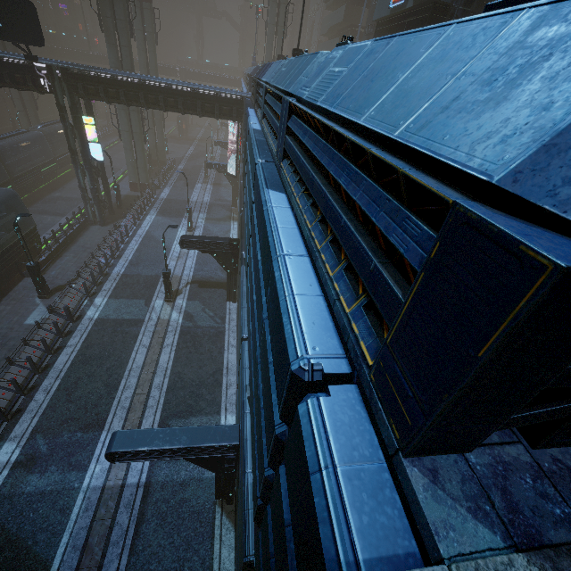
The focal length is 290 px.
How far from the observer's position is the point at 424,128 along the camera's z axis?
1655 millimetres

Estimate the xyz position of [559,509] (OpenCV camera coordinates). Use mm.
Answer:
(1325, 1084, 1379)

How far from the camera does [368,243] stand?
2.07 m

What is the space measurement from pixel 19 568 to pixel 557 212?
15.3m

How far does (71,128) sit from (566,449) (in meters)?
31.3

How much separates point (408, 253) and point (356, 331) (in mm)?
734

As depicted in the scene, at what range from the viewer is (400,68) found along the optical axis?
7.77ft

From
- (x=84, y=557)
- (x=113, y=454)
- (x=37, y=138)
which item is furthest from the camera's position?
(x=37, y=138)

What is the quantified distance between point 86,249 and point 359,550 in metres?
27.9

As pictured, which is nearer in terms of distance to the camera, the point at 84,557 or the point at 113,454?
the point at 113,454

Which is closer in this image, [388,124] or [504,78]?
[504,78]

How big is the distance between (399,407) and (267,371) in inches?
82.3

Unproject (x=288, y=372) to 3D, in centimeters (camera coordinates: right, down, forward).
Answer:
(2, 68, 222)

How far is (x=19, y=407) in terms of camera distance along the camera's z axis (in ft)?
42.1

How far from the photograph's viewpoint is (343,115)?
273 centimetres

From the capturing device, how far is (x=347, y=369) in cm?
209

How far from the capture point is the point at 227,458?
858 centimetres

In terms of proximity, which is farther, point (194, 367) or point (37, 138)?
point (37, 138)

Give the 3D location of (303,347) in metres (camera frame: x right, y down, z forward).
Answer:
(0.14, 0.48, 2.21)

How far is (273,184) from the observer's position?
5.41 meters

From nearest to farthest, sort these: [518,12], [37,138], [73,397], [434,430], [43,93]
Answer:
[434,430]
[518,12]
[73,397]
[43,93]
[37,138]

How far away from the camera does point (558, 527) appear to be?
132 cm

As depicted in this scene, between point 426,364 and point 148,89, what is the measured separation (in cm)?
2627
